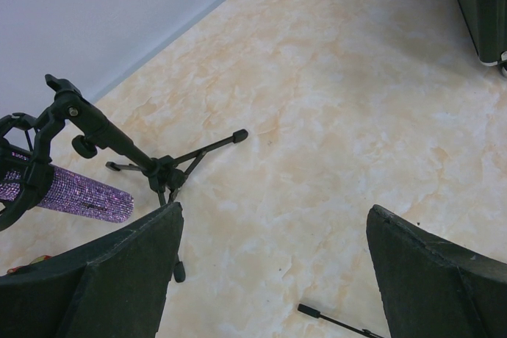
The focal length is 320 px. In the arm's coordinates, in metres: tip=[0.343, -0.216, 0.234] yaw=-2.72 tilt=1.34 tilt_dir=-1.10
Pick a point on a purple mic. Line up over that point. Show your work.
Purple mic: at (81, 197)
Going straight down, the gripper lands at: (311, 280)
Gap right in the image ≈ -0.201 m
Gap up in the image ≈ 0.062 m
Image right, in the arm's axes = (cos(yaw), sin(yaw)) = (cos(-2.72), sin(-2.72)) = (-0.912, -0.409)
Image up, in the arm's axes = (-sin(yaw), cos(yaw)) = (0.409, -0.912)
Move = gap right × image right + gap up × image up = -0.201 × (-0.912, -0.409) + 0.062 × (0.409, -0.912) = (0.209, 0.026) m
Target = tip + move = (0.343, -0.216) + (0.209, 0.026) = (0.552, -0.190) m
Length of the move = √(0.209² + 0.026²) = 0.211 m
Lined up before the move (within 0.02 m)? 0.211 ≥ 0.02, so no
